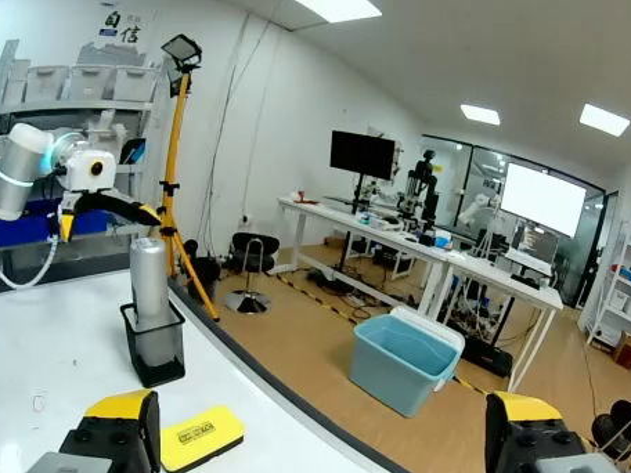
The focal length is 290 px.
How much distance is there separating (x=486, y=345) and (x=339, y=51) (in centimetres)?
358.9

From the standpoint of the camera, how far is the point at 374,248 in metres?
4.020

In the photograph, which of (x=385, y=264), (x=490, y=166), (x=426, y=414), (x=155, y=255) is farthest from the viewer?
(x=490, y=166)

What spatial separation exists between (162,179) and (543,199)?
9.656 ft

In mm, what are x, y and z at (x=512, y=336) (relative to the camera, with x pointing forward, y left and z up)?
(2430, -2087, -998)

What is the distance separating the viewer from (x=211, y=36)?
209.1cm

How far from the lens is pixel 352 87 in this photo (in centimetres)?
370.7

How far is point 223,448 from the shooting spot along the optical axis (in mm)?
244

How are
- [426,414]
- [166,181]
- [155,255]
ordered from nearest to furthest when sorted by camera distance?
[155,255], [426,414], [166,181]

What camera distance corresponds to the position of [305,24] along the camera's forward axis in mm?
2501

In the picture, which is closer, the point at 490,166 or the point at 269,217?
the point at 269,217

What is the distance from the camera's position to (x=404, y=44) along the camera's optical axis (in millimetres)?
2602

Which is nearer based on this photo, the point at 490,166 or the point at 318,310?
the point at 318,310

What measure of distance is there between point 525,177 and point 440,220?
411.9 cm

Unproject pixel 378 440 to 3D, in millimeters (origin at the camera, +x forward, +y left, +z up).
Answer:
(1091, -292, -939)

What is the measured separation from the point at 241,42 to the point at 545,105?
11.795ft

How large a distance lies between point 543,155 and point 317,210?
480.0 cm

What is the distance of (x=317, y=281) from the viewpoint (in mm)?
2859

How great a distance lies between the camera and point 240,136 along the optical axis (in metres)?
2.727

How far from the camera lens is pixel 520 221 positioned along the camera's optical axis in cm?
171.4

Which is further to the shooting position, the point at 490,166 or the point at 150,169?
the point at 490,166

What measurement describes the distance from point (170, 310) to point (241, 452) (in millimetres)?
213

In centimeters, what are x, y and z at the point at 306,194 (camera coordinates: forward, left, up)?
(367.6, 11.4, 53.6)
